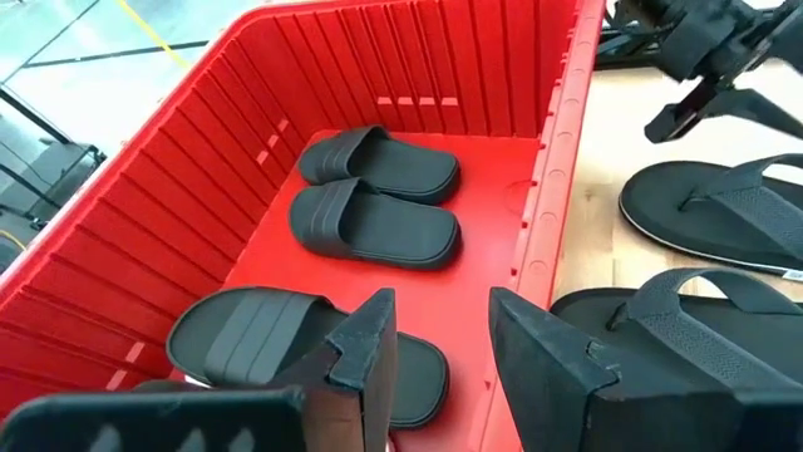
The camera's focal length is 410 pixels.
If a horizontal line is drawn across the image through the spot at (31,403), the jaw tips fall above it.
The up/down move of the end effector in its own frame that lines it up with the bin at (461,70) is 6.8 centimetres up.
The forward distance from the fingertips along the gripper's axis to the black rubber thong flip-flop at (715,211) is 28.1 centimetres.
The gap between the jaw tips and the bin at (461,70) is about 41.2 centimetres.
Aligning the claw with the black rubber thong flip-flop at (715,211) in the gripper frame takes 29.3 centimetres right and 6.2 centimetres down.
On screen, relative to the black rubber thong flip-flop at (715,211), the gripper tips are lower.
